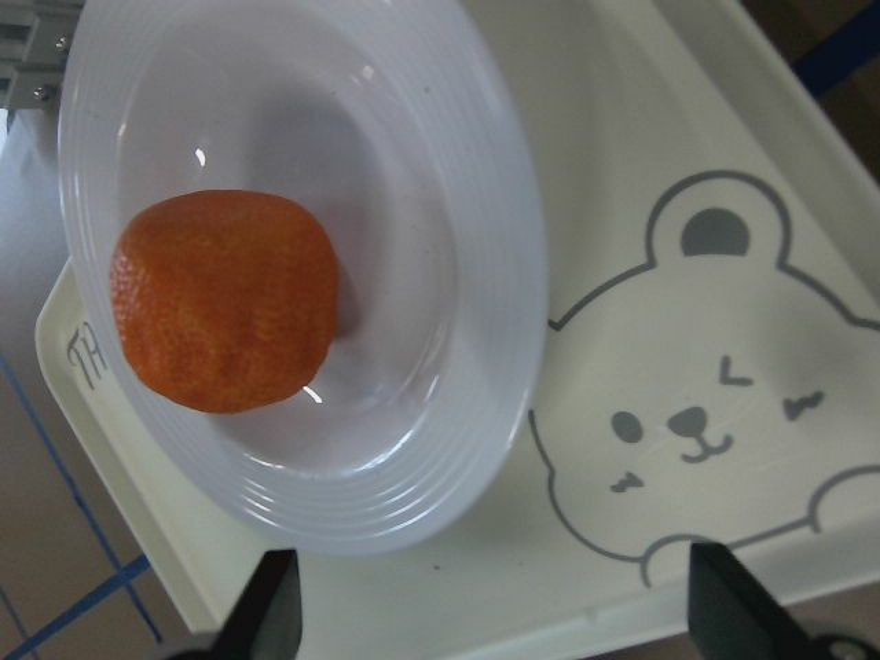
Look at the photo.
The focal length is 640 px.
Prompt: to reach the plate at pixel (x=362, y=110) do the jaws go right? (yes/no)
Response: No.

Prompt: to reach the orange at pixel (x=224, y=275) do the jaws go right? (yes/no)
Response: No.

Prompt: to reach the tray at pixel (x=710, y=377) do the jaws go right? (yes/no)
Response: Yes.

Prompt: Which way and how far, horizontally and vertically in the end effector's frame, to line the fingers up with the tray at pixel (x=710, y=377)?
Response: In the tool frame, pointing the fingers straight at the tray at pixel (x=710, y=377) calls for a shift of 6.2 cm to the right and 4.2 cm up.

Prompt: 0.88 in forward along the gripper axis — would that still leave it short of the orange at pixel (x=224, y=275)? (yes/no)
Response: Yes.

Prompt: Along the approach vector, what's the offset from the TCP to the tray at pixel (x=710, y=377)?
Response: 2.2 cm more.

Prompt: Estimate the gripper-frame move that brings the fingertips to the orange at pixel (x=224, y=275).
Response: It's 8.0 cm to the left, 7.0 cm up and 4.6 cm forward in the gripper's frame.

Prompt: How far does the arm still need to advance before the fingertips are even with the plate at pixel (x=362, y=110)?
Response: About 6.5 cm, forward only.

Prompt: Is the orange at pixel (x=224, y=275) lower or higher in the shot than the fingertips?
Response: The orange at pixel (x=224, y=275) is higher in the shot.

